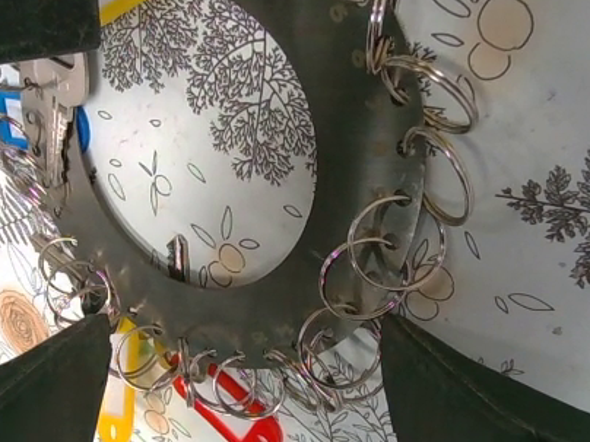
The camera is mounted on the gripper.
Input: What's the camera's distance to point (322, 60)? No need to be exact. Spell it out.
Output: one hundred thirty-seven millimetres
Input: What's the camera's distance to point (433, 41)? No need to be exact. Spell it out.
Output: one hundred twenty-five millimetres
Input: What's the camera's distance to point (170, 314)? No need to be exact. Spell it out.
Output: one hundred eighty-seven millimetres
Input: What's the camera's distance to point (371, 8)? No need to be exact. Spell it out.
Output: one hundred twenty-eight millimetres
Input: What's the camera's distance to point (146, 165)? No need to be exact. Spell it out.
Output: one hundred seventy-seven millimetres
Input: What's the camera's distance to point (335, 124)? No need to be exact. Spell it out.
Output: one hundred forty millimetres
Input: Please estimate how far point (170, 314) lies from point (146, 165). No need to be exact. Spell it out.
Output: fifty millimetres
